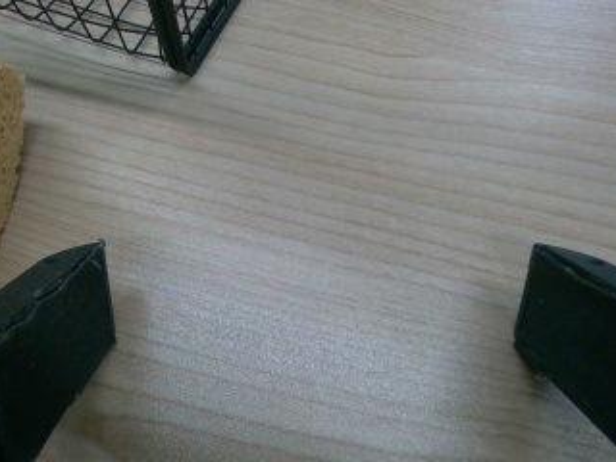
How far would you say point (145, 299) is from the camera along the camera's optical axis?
10.0 cm

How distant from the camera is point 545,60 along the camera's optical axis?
0.14m

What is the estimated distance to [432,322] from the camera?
10.2cm

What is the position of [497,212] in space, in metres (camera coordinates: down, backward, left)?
(-0.005, -0.115, -0.050)

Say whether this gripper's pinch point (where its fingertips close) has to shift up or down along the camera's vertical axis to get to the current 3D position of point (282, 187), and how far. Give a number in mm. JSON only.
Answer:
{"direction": "up", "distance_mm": 18}

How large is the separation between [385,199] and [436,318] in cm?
3.4

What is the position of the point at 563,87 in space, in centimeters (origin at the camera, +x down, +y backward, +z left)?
(-4.5, -13.7, -8.0)

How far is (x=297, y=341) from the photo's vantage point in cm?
9.8

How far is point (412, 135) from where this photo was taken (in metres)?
0.12

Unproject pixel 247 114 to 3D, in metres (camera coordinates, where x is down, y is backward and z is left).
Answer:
(-0.035, -0.125, 0.018)

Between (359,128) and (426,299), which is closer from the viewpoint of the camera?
(426,299)

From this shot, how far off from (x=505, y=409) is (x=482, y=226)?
0.04 metres

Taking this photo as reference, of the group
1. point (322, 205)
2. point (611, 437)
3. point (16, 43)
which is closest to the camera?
point (611, 437)

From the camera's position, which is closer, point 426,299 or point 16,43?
point 426,299

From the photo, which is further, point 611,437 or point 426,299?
point 426,299

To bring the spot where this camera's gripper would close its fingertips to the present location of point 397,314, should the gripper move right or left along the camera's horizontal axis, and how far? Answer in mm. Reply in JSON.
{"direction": "right", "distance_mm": 21}

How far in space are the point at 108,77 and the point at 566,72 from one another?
5.79 inches

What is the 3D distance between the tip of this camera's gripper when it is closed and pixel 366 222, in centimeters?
1.7

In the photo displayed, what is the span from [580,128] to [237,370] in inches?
4.73

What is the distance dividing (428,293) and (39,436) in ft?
0.28

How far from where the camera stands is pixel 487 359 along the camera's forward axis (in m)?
0.10

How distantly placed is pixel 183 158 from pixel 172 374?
59mm

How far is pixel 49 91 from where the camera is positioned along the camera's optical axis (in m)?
0.13

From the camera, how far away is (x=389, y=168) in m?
0.12

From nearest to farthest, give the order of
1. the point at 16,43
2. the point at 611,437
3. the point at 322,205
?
the point at 611,437 < the point at 322,205 < the point at 16,43

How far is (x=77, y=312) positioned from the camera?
0.225 feet

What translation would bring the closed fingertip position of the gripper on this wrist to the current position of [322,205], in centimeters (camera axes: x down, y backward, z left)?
(-1.3, -0.1, -0.3)
